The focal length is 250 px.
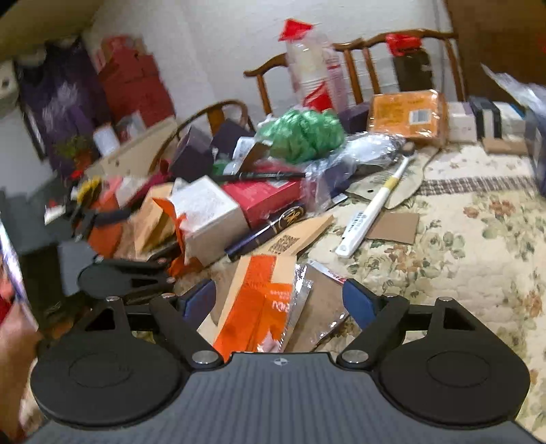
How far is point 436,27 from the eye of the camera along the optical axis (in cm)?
80.9

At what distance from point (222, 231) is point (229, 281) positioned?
5.2 centimetres

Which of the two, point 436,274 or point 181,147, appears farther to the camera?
point 181,147

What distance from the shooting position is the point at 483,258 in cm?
15.0

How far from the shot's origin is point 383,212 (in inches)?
9.31

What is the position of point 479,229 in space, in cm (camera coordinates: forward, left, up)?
(17.2, -17.2, -0.7)

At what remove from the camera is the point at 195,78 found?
4.593 ft

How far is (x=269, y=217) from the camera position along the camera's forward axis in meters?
0.273

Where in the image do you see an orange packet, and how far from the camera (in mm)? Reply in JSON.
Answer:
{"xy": [406, 113], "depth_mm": 306}

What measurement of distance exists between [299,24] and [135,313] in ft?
1.442

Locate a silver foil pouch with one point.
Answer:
(300, 290)

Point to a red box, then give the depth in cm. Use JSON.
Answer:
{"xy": [263, 198], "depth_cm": 26.8}

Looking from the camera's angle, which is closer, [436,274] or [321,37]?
[436,274]

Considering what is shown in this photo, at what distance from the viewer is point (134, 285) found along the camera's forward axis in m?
0.188

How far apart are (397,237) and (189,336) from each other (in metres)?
0.190

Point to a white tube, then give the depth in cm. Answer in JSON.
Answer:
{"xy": [372, 208], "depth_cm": 23.0}

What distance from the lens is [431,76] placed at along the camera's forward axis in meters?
0.313

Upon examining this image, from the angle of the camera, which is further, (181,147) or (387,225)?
(181,147)

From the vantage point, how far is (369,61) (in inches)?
34.91

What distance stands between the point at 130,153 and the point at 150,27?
0.955m

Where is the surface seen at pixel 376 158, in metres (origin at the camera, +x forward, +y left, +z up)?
(0.281, -0.111, 0.074)

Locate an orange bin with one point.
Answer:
[106,229]
